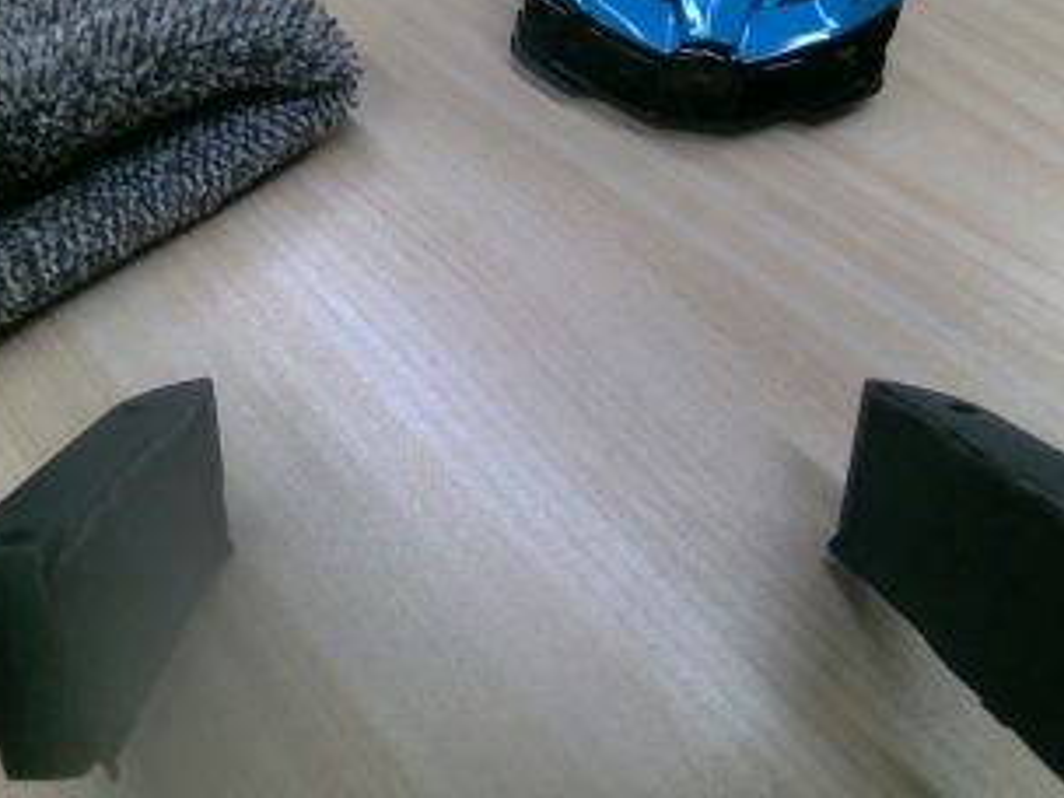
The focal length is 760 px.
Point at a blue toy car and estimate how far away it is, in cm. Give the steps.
Pixel: (715, 43)
Endpoints: (512, 43), (887, 43)
Span in the image = 887 - 512 = 375 px
True span ≈ 6.6 cm
Depth = focal length · true span / span in the image = 760 · 6.6 / 375 = 13.4 cm
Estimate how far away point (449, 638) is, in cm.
9.8
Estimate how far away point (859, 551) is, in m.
0.089
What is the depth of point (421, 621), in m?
0.099
